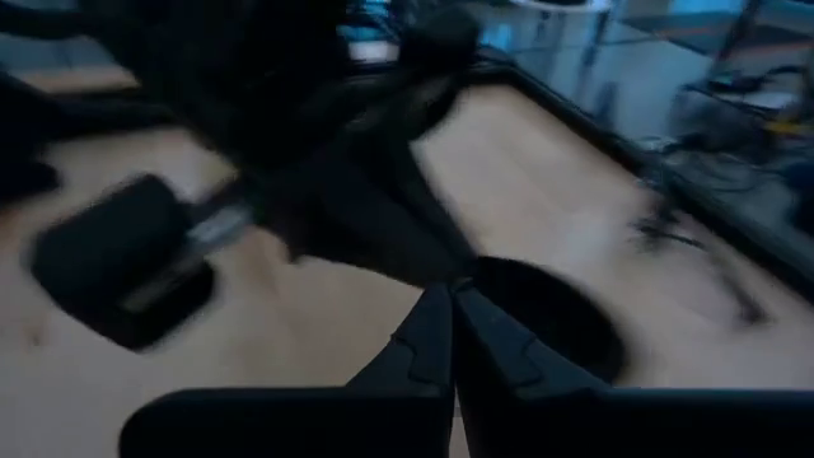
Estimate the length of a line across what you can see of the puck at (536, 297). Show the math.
Actual size ≈ 5.6 cm
Edges: (480, 258), (626, 362)
Apparent size = √((626 − 480)² + (362 − 258)²) = 179 px
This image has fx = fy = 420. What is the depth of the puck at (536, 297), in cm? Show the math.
Depth = focal length × actual size / apparent size = 420 × 5.6 / 179 = 13.1 cm
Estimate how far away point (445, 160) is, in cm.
40.2
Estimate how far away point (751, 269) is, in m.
0.31
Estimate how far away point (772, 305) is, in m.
0.29
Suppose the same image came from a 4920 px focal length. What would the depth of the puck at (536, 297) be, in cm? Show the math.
Depth = focal length × actual size / apparent size = 4920 × 5.6 / 179 = 153.9 cm
